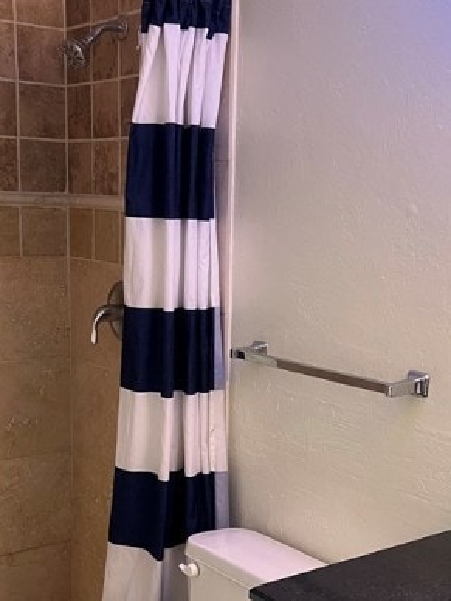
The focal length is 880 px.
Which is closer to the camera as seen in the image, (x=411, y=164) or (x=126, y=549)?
(x=411, y=164)

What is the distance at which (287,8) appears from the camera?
1982 mm

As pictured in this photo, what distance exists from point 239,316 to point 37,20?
45.5 inches

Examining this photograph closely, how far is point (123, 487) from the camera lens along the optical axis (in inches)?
85.4

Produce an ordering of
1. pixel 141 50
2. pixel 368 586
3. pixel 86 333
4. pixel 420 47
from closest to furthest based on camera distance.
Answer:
pixel 368 586 < pixel 420 47 < pixel 141 50 < pixel 86 333

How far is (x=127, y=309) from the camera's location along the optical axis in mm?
2126

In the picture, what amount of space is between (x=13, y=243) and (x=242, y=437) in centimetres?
101

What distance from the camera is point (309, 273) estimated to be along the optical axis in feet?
6.40

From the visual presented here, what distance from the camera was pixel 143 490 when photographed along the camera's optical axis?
2.15 metres

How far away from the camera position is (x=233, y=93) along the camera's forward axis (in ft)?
7.04

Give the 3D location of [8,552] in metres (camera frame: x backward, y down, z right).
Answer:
(-2.78, 0.81, -0.70)

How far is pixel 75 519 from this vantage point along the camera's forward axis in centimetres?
288

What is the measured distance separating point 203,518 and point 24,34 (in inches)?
59.0

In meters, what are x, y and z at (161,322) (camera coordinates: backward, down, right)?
(-2.10, 0.06, -0.15)

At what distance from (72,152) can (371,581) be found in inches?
71.1

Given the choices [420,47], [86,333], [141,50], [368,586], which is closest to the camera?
[368,586]

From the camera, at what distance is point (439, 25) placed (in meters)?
1.65

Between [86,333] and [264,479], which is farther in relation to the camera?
[86,333]

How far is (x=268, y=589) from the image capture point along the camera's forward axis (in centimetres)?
132

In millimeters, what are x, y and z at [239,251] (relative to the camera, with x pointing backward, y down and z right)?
(-2159, -115, 34)

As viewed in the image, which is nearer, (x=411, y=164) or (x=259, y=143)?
(x=411, y=164)

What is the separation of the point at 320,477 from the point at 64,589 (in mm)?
1376

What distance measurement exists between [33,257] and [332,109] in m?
1.22
